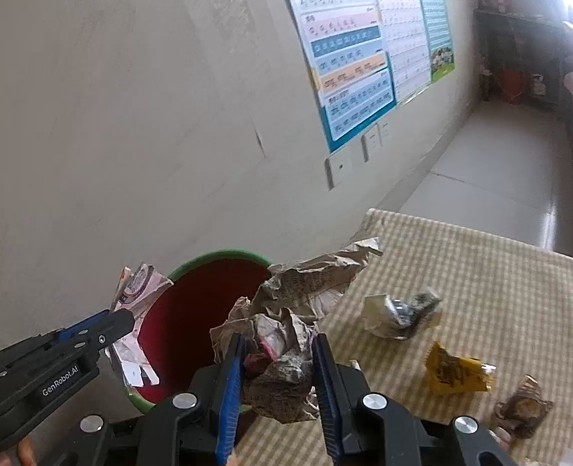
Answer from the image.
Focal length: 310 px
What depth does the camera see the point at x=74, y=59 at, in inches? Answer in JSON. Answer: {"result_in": 11.9}
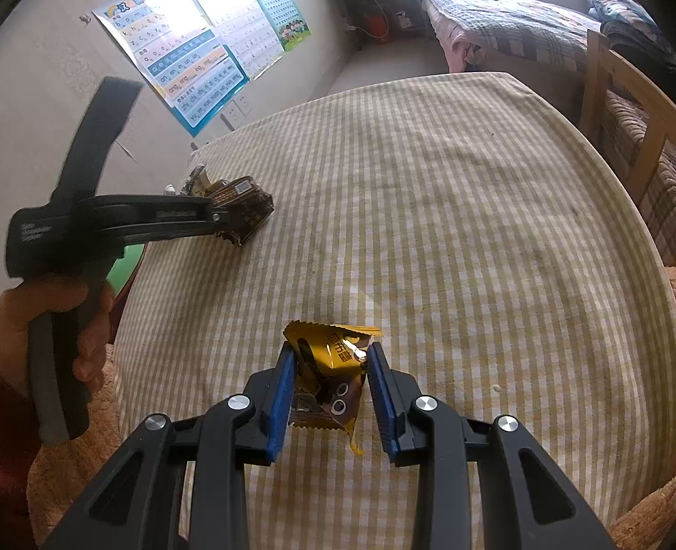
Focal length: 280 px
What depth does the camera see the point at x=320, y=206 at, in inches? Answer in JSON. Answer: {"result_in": 9.3}
